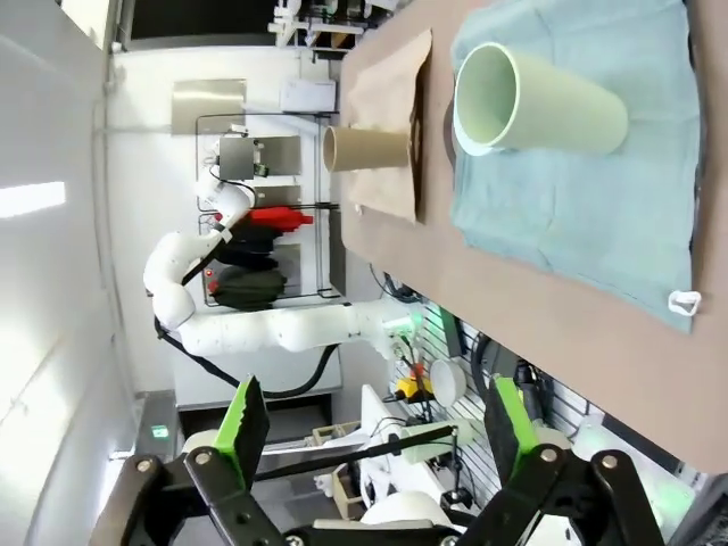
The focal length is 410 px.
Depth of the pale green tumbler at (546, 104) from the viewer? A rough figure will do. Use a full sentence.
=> The estimated depth of the pale green tumbler at (546, 104) from the camera is 11 inches.
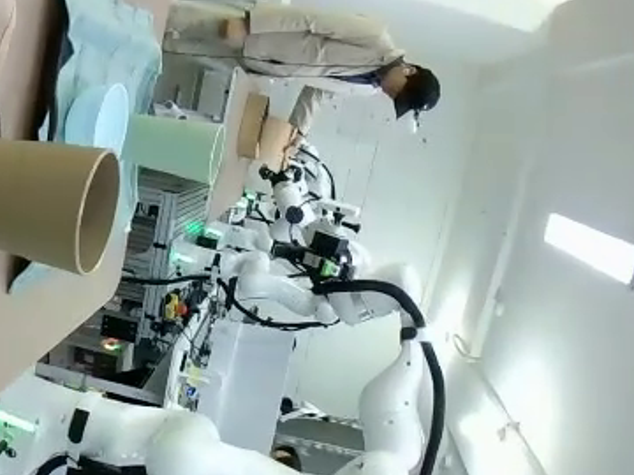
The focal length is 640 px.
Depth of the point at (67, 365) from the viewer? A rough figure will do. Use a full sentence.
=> The estimated depth of the point at (67, 365) from the camera is 134 inches.
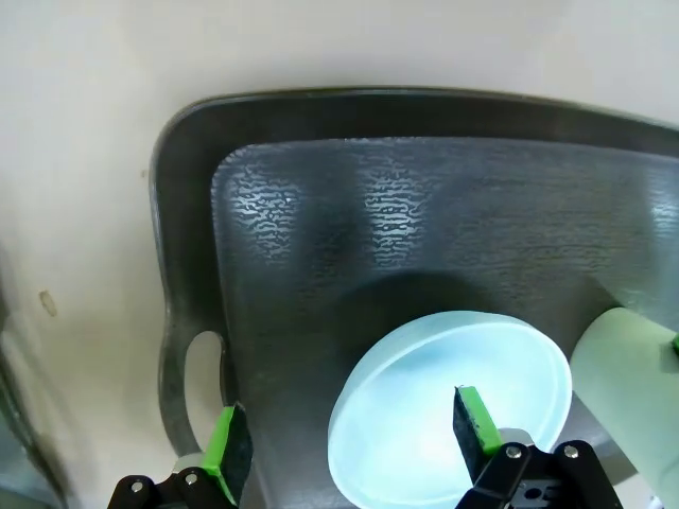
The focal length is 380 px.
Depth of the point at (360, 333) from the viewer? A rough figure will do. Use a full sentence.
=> The estimated depth of the point at (360, 333) from the camera is 7 inches.
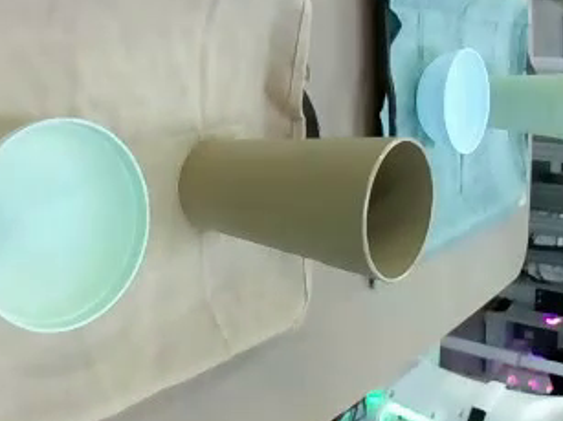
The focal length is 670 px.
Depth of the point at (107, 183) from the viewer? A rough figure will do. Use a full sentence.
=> The estimated depth of the point at (107, 183) from the camera is 15 inches.
